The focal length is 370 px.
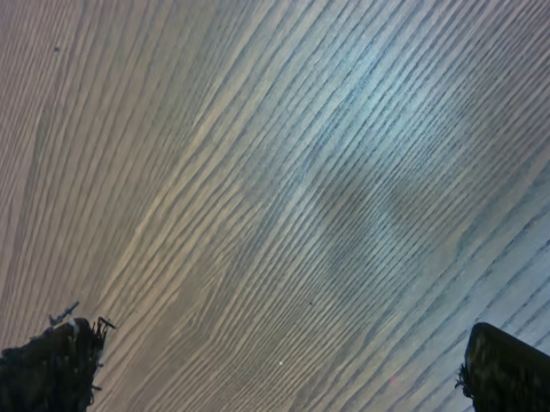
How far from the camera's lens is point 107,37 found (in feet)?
0.846

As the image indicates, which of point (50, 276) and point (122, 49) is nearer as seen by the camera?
point (122, 49)

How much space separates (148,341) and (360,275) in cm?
18.5

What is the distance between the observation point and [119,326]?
310 millimetres

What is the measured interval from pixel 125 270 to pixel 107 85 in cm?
13.9

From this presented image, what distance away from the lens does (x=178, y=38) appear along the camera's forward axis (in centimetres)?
23.6

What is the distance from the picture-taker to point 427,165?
0.192 m

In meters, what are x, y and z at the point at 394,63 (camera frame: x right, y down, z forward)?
(0.062, -0.074, 0.189)

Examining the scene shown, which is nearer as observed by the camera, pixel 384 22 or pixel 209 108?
pixel 384 22

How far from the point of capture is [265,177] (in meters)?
0.231

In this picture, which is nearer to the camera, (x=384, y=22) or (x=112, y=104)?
(x=384, y=22)

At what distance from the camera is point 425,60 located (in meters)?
0.183

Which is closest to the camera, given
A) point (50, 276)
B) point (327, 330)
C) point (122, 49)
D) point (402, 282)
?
point (402, 282)

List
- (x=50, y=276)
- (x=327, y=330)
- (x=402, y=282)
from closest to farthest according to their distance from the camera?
(x=402, y=282)
(x=327, y=330)
(x=50, y=276)

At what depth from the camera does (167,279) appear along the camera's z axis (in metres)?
0.279

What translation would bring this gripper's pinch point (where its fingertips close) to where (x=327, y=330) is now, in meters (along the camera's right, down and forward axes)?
(0.030, 0.044, 0.140)

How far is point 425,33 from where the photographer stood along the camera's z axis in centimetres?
18.1

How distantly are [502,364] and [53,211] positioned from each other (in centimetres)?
33.3

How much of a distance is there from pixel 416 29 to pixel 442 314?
15.3 cm

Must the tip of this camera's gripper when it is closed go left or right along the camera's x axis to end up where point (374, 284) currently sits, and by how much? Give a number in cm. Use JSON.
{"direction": "right", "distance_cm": 5.5}

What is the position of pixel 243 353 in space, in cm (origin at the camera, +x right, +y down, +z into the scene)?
(-2.2, 10.5, 26.5)

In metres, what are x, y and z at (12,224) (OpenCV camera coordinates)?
(-0.236, 0.017, 0.340)

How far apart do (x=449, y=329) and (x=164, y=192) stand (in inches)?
7.93

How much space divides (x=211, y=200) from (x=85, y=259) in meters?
0.137

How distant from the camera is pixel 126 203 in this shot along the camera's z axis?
28.0 centimetres

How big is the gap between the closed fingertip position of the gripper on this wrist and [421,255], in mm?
133

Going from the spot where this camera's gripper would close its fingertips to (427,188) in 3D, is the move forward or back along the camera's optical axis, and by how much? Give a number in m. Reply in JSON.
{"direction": "forward", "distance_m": 0.100}
